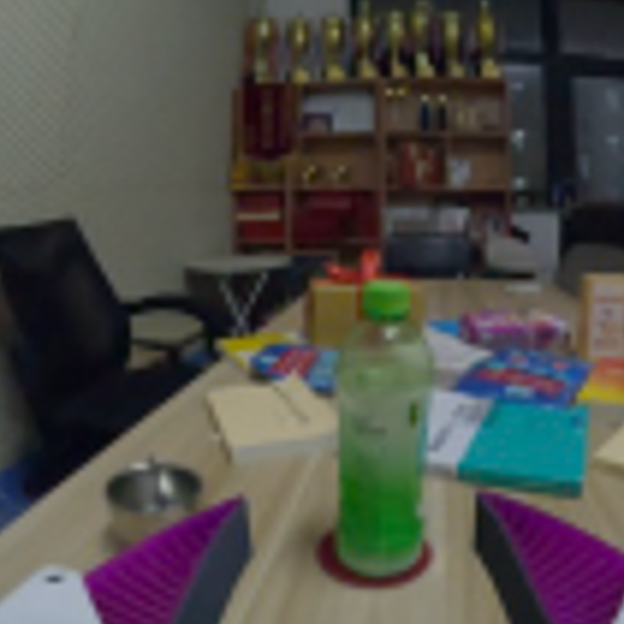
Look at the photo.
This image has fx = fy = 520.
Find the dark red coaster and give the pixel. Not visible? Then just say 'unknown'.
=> (377, 579)
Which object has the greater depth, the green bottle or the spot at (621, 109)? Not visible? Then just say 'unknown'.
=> the spot at (621, 109)
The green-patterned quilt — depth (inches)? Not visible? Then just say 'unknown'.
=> unknown
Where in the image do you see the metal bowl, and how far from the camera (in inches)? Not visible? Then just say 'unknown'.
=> (157, 496), 14.3 inches
